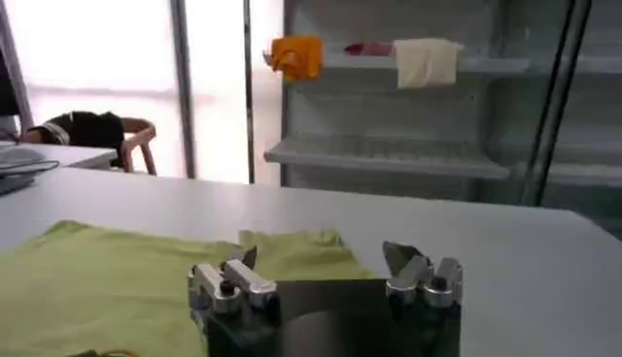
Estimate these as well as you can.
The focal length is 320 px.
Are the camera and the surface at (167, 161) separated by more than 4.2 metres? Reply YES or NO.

NO

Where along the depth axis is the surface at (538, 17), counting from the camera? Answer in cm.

102.4 centimetres or so.

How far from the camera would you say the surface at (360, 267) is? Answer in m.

The surface at (360, 267) sits about 0.424 metres away.

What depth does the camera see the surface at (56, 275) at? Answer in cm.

About 38.7 centimetres from the camera.

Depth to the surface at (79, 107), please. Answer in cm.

I'd estimate 210.5 centimetres.

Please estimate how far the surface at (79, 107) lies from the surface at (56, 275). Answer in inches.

The distance is about 87.0 inches.

